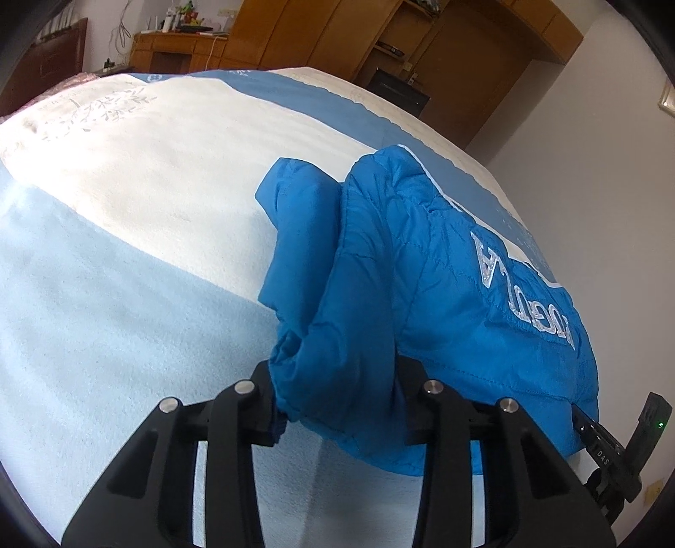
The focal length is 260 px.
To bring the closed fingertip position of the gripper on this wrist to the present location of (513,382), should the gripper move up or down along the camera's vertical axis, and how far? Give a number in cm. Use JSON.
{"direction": "down", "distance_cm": 3.4}

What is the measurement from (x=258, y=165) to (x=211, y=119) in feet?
0.365

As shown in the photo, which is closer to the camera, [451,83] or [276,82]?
[276,82]

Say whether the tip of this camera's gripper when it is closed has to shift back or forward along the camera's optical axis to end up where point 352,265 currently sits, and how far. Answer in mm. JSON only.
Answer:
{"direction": "back", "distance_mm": 27}

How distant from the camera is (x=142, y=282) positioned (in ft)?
0.363

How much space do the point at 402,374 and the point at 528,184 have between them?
182.0 cm

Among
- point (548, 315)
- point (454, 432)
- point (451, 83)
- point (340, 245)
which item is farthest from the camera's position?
point (451, 83)

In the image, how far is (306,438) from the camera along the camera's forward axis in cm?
10.4

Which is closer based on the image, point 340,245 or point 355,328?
point 355,328

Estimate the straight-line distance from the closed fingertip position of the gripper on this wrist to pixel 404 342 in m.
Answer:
0.037

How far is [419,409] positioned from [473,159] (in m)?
1.193

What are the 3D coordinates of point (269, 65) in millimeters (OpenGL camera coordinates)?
(-507, 1551, -1368)

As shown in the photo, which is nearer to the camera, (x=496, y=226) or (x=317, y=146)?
(x=317, y=146)

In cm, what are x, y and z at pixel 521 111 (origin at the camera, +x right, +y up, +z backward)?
(153.3, 139.4, -143.0)

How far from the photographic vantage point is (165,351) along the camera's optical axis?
9.8cm

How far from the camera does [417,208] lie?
0.173 meters

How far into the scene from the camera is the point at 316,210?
0.116 metres

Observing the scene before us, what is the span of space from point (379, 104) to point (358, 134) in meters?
0.473

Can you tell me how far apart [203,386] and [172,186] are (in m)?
0.146

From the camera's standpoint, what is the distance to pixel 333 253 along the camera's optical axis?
108 mm

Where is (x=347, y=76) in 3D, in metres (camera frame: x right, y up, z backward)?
(0.063, 1.424, -1.437)

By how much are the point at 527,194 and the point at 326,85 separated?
4.646ft

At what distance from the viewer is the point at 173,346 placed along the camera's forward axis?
10.1 centimetres

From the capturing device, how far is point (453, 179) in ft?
1.632

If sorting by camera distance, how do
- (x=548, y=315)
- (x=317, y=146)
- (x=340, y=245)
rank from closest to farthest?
(x=340, y=245) → (x=548, y=315) → (x=317, y=146)

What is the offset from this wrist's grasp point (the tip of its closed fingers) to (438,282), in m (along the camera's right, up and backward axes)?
(0.060, 0.032, -0.018)

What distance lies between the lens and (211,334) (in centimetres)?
11.5
